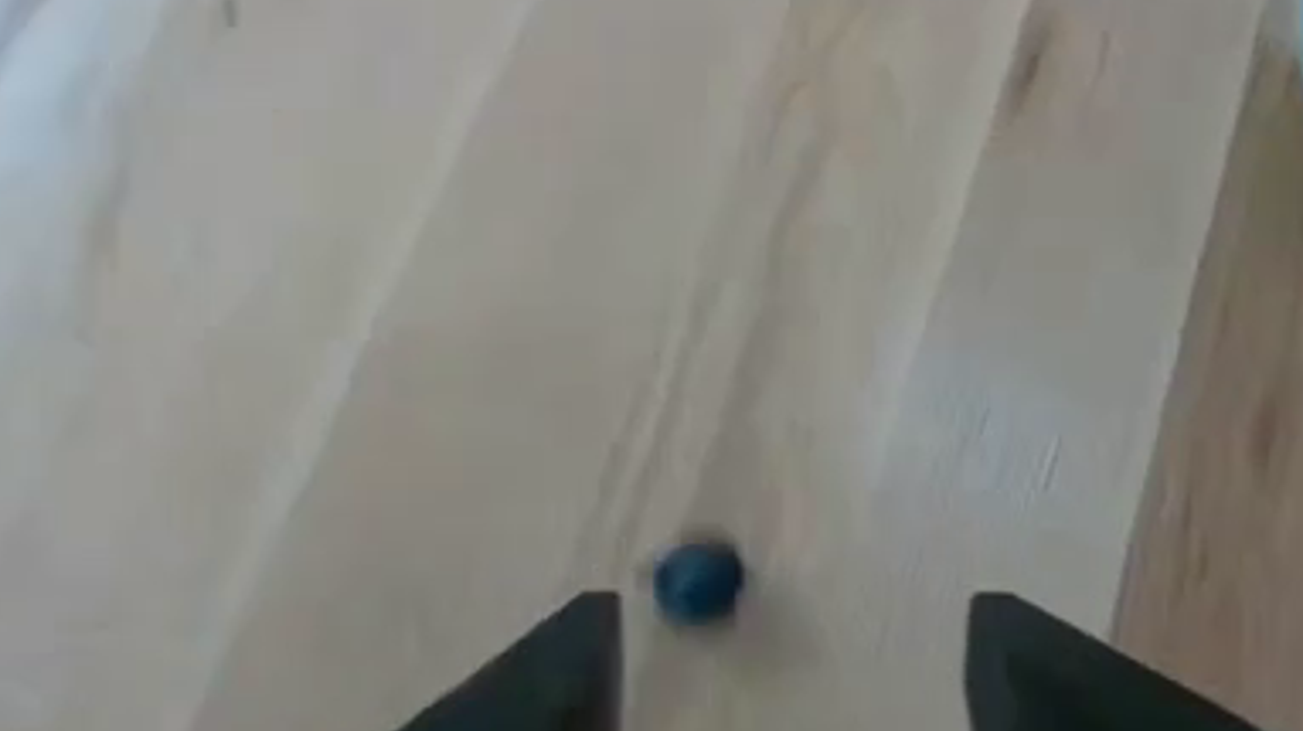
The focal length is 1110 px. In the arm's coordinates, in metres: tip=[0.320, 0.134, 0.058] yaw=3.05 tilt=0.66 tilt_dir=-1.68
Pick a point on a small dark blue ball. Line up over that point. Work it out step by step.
Small dark blue ball: pixel (699, 583)
Spot straight below the gripper: (775, 712)
Offset right in the image ≈ -0.012 m
Offset up in the image ≈ 0.019 m
Image right, in the arm's axes = (cos(yaw), sin(yaw)) = (cos(3.05), sin(3.05)) = (-0.996, 0.091)
Image up, in the arm's axes = (-sin(yaw), cos(yaw)) = (-0.091, -0.996)
Move = offset right × image right + offset up × image up = -0.012 × (-0.996, 0.091) + 0.019 × (-0.091, -0.996) = (0.010, -0.020) m
Target = tip + move = (0.320, 0.134) + (0.010, -0.020) = (0.330, 0.114) m
Distance to move = √(0.010² + (-0.020)²) = 0.022 m
Lined up before the move (within 0.02 m)? 0.022 ≥ 0.02, so no
